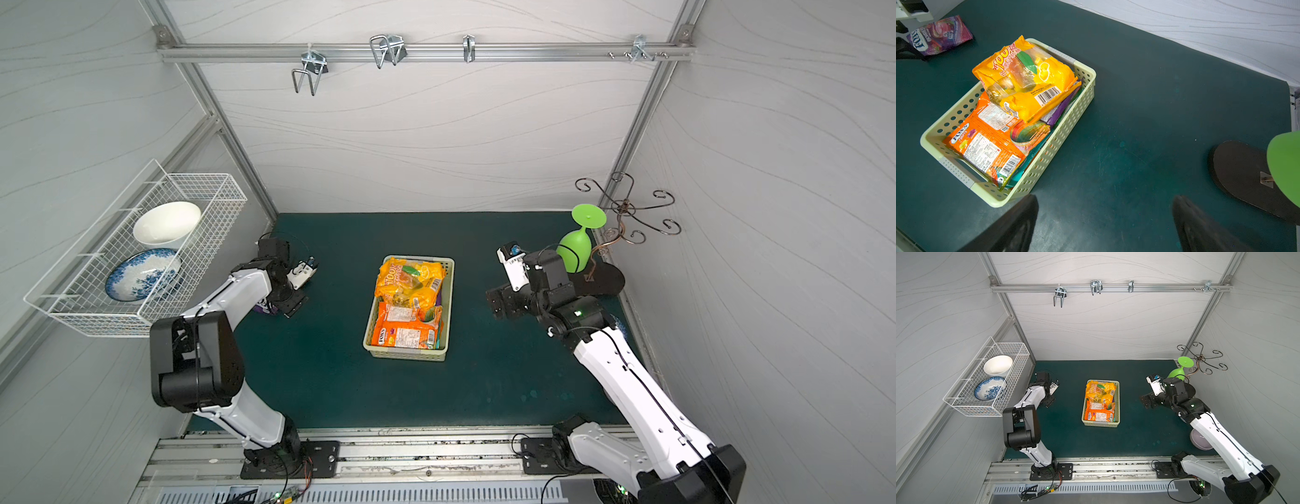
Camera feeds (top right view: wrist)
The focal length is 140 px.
distance from fingertips to the basket at (1066,122)? (Unit: centimeters) No need to be exact.
=> about 22 centimeters
